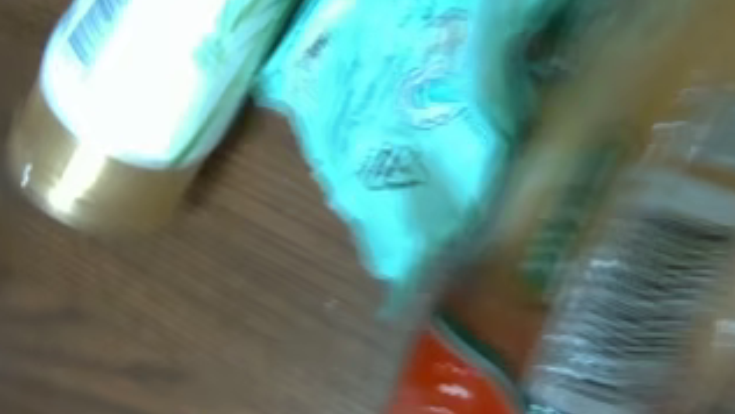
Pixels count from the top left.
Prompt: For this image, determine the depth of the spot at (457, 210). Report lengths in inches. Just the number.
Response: 6.0

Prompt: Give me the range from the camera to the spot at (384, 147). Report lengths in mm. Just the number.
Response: 159

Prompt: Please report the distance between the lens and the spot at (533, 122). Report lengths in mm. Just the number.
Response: 144

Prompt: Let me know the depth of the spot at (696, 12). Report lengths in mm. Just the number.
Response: 117

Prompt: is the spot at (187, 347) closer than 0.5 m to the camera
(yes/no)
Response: yes

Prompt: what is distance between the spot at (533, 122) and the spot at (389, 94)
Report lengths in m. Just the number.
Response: 0.030

